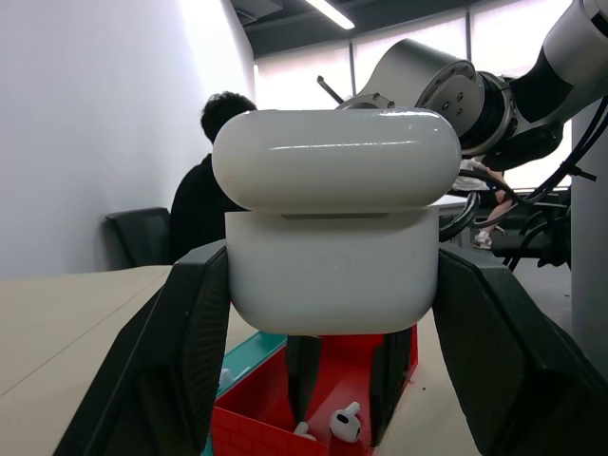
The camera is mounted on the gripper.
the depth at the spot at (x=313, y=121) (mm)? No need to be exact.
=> approximately 77 mm
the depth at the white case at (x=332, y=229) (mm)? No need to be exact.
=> approximately 85 mm
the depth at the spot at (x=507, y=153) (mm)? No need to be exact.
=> approximately 322 mm
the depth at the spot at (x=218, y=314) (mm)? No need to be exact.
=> approximately 82 mm
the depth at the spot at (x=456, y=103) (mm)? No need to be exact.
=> approximately 268 mm
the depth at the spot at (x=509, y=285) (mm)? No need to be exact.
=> approximately 70 mm
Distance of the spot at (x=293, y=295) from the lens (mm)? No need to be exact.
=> approximately 86 mm
